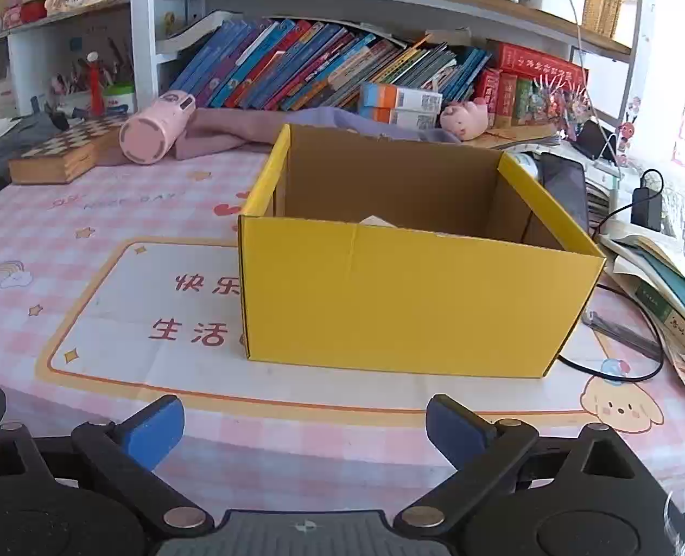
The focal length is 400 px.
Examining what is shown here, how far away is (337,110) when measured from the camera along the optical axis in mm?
664

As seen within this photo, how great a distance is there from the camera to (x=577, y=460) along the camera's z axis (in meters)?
0.07

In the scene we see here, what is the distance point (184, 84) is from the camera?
724 millimetres

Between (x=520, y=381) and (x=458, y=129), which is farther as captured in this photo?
(x=458, y=129)

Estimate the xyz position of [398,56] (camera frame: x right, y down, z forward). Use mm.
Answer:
(116, -424, 690)

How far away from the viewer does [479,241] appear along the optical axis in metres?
0.23

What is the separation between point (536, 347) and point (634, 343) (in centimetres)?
17.8

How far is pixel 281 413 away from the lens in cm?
25.4

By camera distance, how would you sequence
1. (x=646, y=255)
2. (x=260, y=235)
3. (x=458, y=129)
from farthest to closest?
(x=458, y=129), (x=646, y=255), (x=260, y=235)

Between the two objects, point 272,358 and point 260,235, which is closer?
point 260,235

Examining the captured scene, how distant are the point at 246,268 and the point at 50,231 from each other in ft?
1.16

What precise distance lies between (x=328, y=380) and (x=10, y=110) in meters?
1.07

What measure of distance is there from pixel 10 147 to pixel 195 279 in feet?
1.85

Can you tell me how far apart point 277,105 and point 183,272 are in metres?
0.52

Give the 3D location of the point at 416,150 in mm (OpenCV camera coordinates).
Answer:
(79, -133, 405)

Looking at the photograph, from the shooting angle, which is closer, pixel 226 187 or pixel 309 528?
pixel 309 528

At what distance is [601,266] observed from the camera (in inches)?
9.25

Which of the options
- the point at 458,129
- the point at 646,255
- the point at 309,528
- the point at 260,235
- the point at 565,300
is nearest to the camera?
the point at 309,528

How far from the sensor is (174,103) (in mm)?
606

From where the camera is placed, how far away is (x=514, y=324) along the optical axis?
0.865 ft

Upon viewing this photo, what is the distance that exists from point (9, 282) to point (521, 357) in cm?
49.1

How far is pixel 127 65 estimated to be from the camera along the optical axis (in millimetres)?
804

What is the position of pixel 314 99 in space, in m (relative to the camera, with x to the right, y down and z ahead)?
(-0.049, -0.357, 0.756)
